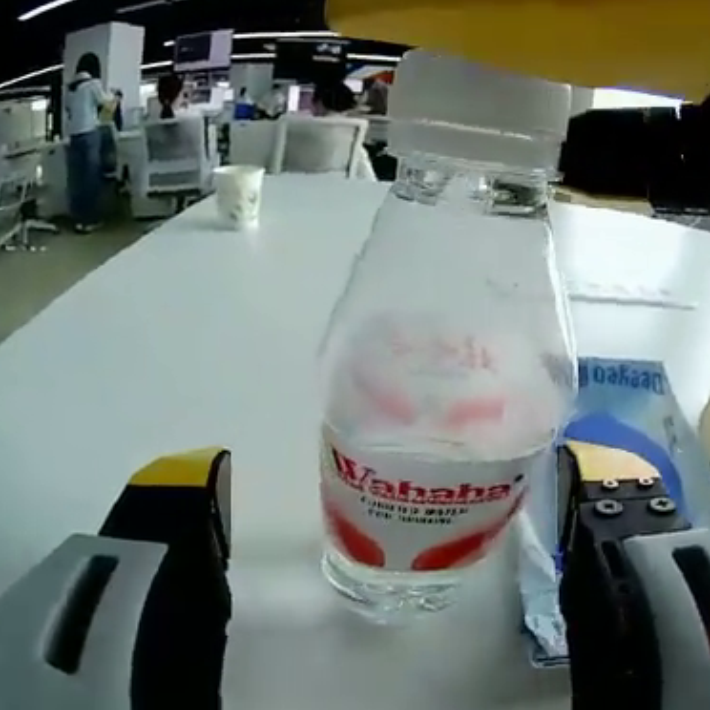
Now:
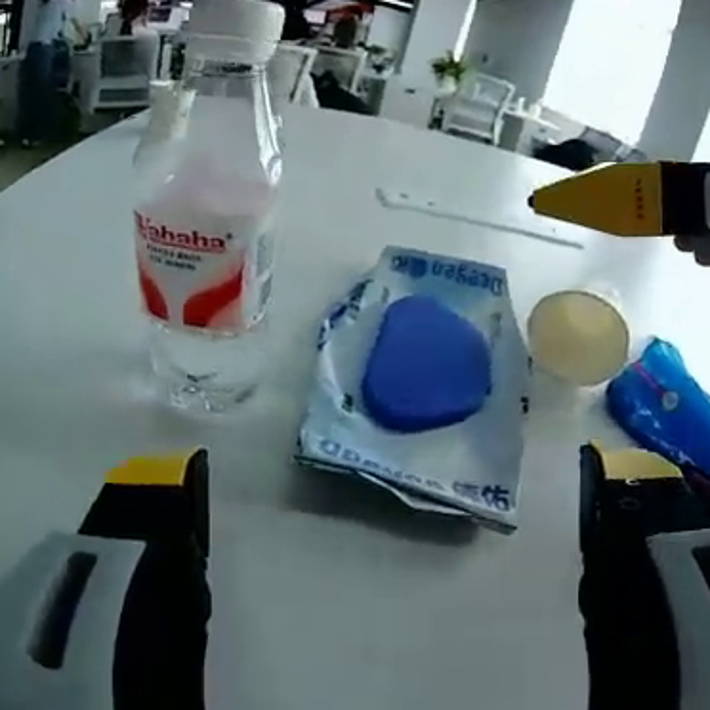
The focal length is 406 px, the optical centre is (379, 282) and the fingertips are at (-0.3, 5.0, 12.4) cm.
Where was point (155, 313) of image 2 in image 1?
[359, 559]
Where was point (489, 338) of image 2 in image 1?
[668, 449]
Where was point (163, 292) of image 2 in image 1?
[377, 544]
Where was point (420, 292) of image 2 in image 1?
[587, 407]
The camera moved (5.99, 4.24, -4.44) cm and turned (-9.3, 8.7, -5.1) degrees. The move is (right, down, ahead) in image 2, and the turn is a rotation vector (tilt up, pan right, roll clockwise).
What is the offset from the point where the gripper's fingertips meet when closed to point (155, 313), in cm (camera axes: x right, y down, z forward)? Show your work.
Same point in image 1: (359, 559)
Lens distortion: too large to triangulate
Depth ≈ 13.7 cm
Right of the camera ≈ -8.5 cm
Down from the camera ≈ 1.2 cm
Offset = (right, down, depth) - fingertips = (-8.5, 1.2, 13.7) - (-0.3, 5.0, 12.4) = (-8.2, -3.8, 1.3) cm
Between the fingers? no
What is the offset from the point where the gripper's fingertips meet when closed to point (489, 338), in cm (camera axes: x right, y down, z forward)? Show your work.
Same point in image 1: (668, 449)
Lens distortion: too large to triangulate
Depth ≈ 26.6 cm
Right of the camera ≈ 7.4 cm
Down from the camera ≈ 3.8 cm
Offset = (right, down, depth) - fingertips = (7.4, 3.8, 26.6) - (-0.3, 5.0, 12.4) = (7.7, -1.2, 14.2) cm
Between the fingers? no
